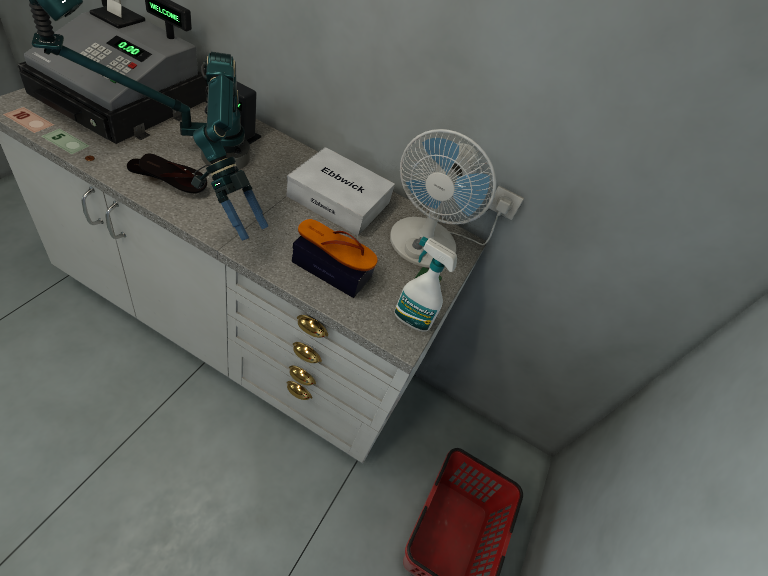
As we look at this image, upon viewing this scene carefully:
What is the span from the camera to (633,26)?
1.032 metres

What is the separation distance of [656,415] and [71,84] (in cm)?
198.8

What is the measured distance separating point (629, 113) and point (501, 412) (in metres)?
1.330

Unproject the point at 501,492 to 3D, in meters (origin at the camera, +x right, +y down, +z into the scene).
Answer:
(0.436, 0.758, 1.764)

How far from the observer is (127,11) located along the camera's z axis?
154.0 cm

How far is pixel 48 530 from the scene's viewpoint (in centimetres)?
150.3

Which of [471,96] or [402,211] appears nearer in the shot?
[471,96]

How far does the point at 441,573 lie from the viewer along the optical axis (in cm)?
168.1

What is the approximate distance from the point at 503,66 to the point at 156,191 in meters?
1.001

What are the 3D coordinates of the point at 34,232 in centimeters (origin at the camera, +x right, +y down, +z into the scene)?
(-162.5, -25.8, 221.1)

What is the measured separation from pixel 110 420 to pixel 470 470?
4.612ft

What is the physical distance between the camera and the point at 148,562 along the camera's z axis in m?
1.510

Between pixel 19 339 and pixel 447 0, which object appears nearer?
pixel 447 0

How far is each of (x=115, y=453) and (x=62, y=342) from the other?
1.781 feet

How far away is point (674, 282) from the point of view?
4.394ft

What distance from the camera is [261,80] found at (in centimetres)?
158.2

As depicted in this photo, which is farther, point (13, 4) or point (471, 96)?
point (13, 4)

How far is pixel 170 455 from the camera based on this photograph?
68.02 inches

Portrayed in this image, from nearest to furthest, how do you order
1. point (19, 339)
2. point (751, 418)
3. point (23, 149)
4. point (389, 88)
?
1. point (751, 418)
2. point (389, 88)
3. point (23, 149)
4. point (19, 339)

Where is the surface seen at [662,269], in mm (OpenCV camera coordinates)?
(781, -52, 1333)

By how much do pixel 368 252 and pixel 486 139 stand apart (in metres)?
0.470

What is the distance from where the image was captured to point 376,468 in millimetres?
1872

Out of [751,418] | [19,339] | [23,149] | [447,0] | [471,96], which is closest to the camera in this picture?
[751,418]
